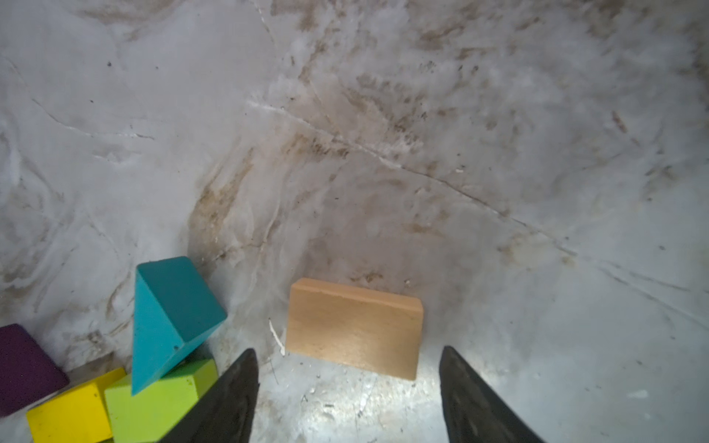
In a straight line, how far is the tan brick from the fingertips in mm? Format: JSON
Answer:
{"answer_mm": 14}
